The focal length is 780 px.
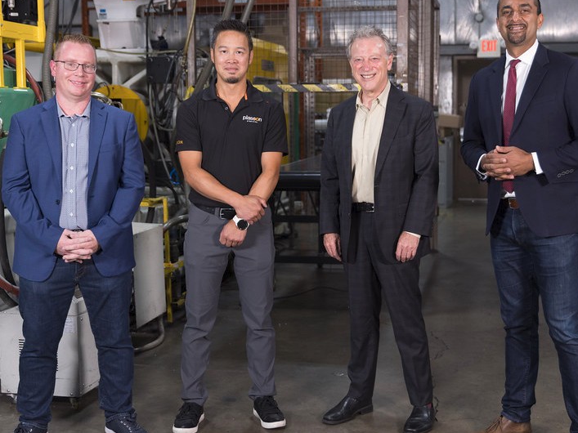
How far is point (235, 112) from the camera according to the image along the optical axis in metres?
3.04

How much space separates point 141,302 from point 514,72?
2404mm

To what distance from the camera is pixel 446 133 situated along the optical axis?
10.5m

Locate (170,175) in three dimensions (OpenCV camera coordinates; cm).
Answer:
(-100, -35, 668)

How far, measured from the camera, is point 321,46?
5.97 metres

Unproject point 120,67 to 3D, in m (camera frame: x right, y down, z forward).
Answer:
(-1.54, -1.37, 7.25)

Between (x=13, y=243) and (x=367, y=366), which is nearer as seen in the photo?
(x=367, y=366)

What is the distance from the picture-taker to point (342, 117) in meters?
3.02

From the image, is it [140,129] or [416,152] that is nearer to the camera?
[416,152]

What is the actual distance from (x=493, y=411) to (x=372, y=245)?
993 mm

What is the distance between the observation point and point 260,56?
21.3ft

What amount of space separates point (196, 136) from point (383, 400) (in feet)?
4.70

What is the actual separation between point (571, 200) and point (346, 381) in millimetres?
1609

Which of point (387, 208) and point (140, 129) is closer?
point (387, 208)

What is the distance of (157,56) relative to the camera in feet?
21.8

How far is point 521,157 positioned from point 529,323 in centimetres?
67

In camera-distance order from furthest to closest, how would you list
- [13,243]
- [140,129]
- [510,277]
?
[140,129] > [13,243] > [510,277]

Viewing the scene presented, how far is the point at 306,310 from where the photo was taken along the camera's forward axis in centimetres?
520

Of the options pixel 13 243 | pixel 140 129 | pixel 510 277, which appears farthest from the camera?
pixel 140 129

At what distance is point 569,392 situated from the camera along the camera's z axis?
2664mm

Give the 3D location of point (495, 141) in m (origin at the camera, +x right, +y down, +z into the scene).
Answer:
(0.73, -0.27, 2.74)

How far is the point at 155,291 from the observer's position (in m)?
4.35

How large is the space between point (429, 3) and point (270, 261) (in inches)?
177
